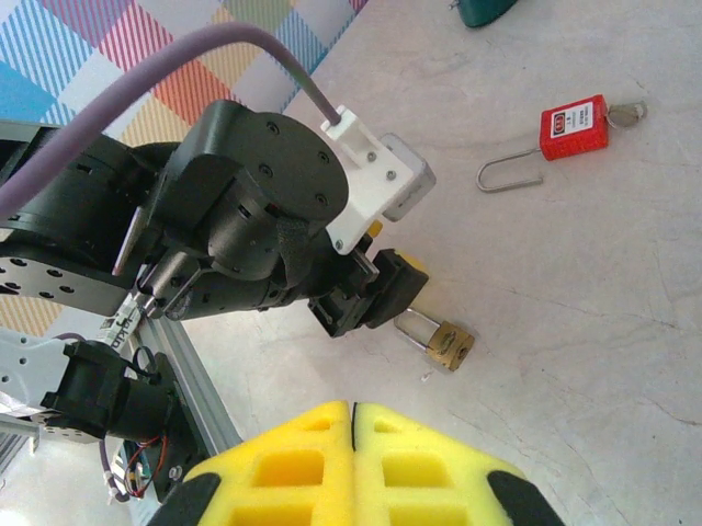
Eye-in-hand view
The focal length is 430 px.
From the red padlock at (x=573, y=127) to the silver key at (x=627, y=111) it is 3.7 centimetres.
The spot at pixel (x=47, y=465) sits 63.9 centimetres from the camera.
In this image, the depth of the spot at pixel (x=658, y=368) is roughly 24.2 centimetres.
Measured from the camera, the red padlock at (x=573, y=127) is 32.9 centimetres away.
In camera coordinates, the spot at pixel (x=135, y=161) has a depth of 22.1 centimetres.
As far as I can tell, the spot at pixel (x=178, y=242) is 18.9 centimetres from the camera.
The silver key at (x=627, y=111) is at a depth of 31.4 centimetres.
The distance between the camera and the spot at pixel (x=625, y=424) comes out to 24.0 centimetres.
